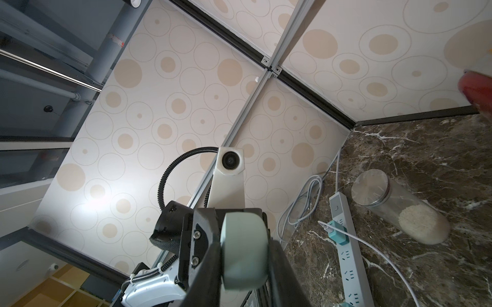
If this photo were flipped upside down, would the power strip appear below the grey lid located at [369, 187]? No.
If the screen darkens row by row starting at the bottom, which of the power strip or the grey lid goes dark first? The power strip.
